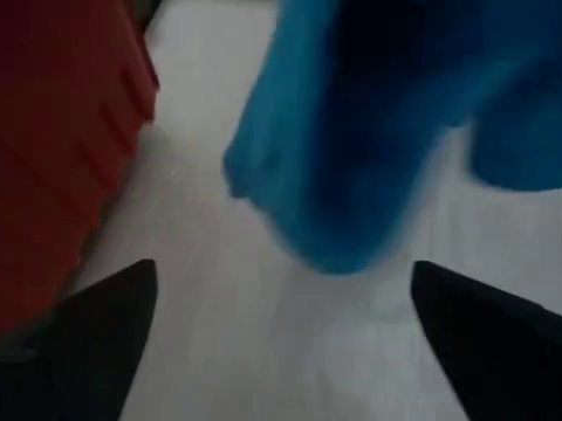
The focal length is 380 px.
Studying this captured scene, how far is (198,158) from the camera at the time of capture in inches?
13.49

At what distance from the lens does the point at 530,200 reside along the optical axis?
0.32 m

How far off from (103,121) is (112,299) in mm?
195

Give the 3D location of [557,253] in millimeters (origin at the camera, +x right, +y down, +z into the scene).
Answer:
(209, 32, 296)

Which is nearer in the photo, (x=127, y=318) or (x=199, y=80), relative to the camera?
(x=127, y=318)

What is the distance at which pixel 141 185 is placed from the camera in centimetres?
33.0

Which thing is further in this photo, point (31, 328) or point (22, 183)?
point (22, 183)

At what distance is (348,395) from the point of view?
0.25 metres

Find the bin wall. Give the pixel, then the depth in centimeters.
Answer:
(0, 152), 17.0 centimeters

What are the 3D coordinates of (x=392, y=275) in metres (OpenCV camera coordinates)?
(0.084, 0.049, 0.290)

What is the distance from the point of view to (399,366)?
10.24 inches

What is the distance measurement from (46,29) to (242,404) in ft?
0.80

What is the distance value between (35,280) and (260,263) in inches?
6.01

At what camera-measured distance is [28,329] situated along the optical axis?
6.5 cm

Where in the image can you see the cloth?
(397, 129)

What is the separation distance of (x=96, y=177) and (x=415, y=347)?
249 millimetres

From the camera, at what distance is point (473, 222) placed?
309 millimetres

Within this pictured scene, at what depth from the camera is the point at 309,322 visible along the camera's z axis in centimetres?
27.4

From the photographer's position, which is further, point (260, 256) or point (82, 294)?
point (260, 256)
